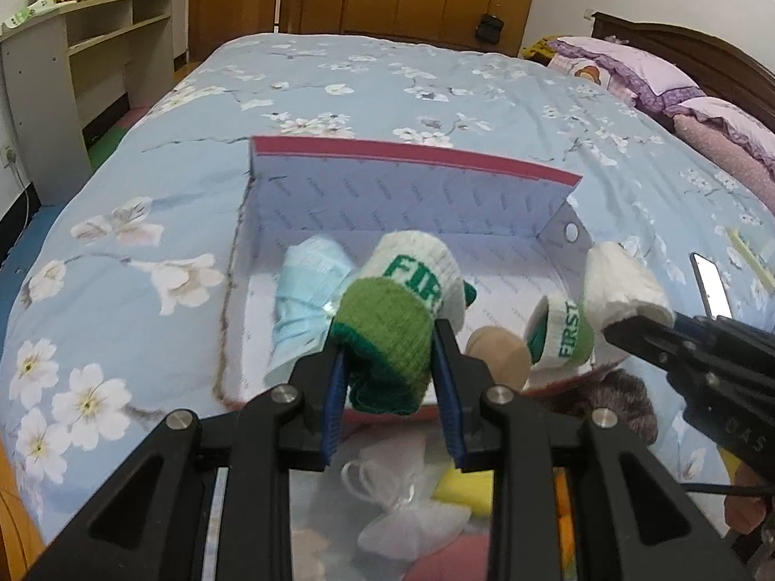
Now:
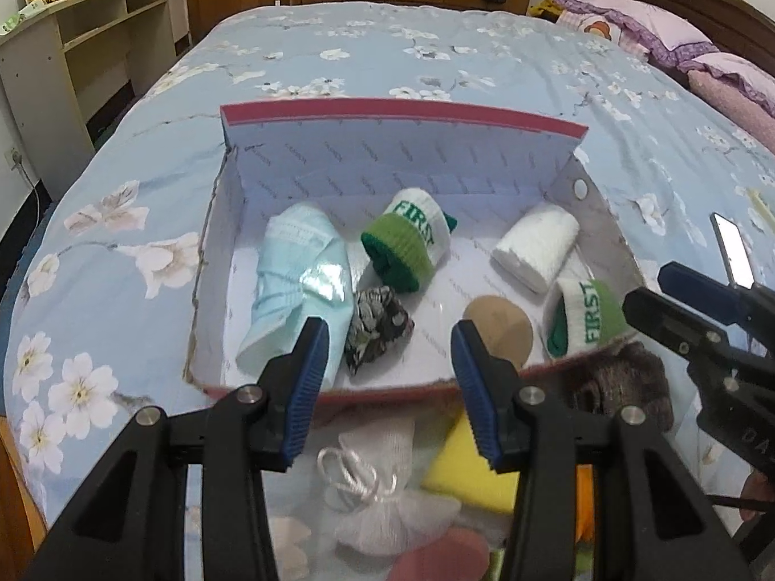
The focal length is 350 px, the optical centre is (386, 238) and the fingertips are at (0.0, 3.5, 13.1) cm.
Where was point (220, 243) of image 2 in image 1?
[242, 267]
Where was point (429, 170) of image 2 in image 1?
[435, 210]
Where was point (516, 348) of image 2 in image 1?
[516, 371]
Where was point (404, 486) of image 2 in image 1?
[419, 497]
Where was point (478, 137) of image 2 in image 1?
[483, 182]
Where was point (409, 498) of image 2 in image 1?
[425, 507]
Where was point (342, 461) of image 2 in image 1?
[363, 474]
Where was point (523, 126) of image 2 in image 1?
[524, 174]
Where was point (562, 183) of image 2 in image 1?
[554, 226]
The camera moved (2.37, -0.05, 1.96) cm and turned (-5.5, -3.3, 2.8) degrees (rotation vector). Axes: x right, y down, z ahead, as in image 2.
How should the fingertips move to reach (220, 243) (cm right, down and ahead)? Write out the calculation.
Match in image 1: (242, 267)
Lens distortion: too large to triangulate
Depth: about 20.8 cm
Right of the camera: about -10.7 cm
Down from the camera: about 0.3 cm
From the fingertips = (right, down, depth) - fingertips = (-10.7, 0.3, 20.8) - (0.0, 3.5, 13.1) = (-10.7, -3.2, 7.7) cm
Between the fingers? no
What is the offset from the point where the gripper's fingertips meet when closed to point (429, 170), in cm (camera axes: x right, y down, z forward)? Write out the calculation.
Match in image 1: (435, 210)
Lens distortion: small
With the camera's turn undone = (435, 210) rotated by (5.5, 3.3, -2.8) degrees = (454, 172)
Disparity in x = 454 - 429 = 25 px
Pixels from centre = 454 - 386 = 68 px
Depth = (focal length * move right - pixels from centre * move ahead) / disparity = (350 * 2.37 - 68 * 1.96) / 25 = (829.5 - 133.28) / 25 = 696.22 / 25 = 27.8 cm
Right of the camera = (x - centre x) * depth / focal length = (429 - 386) * 27.8 / 350 = 3.4 cm
Down from the camera = (y - centre y) * depth / focal length = (170 - 238) * 27.8 / 350 = -5.4 cm
From the fingertips = (right, down, depth) - fingertips = (3.4, -5.4, 27.8) - (0.0, 3.5, 13.1) = (3.4, -8.9, 14.7) cm
Between the fingers? no
